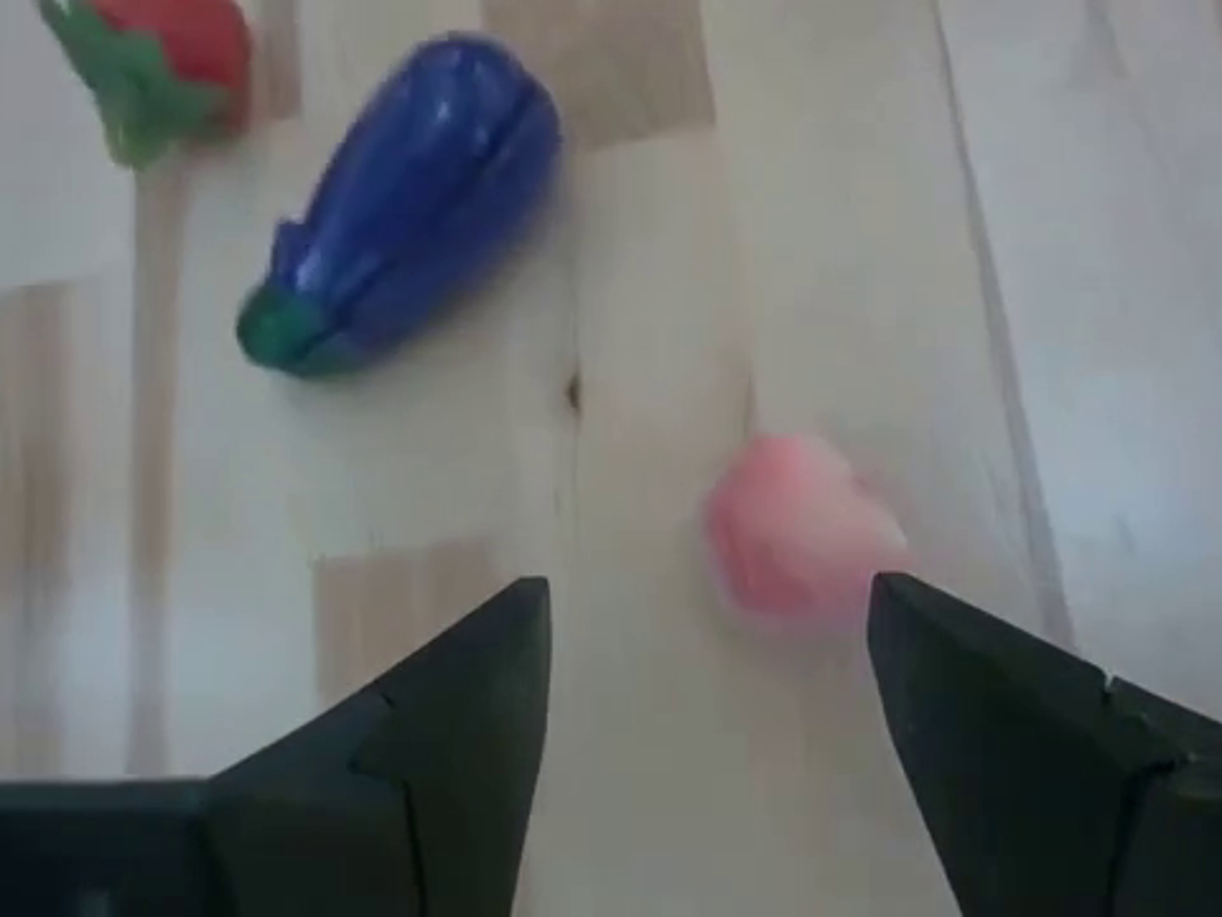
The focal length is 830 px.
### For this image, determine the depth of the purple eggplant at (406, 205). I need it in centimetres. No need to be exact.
The depth of the purple eggplant at (406, 205) is 14 centimetres.

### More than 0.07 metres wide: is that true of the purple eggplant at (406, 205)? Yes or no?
No.

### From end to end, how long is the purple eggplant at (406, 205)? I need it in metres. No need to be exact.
The true length of the purple eggplant at (406, 205), not its pixel size, is 0.07 metres.

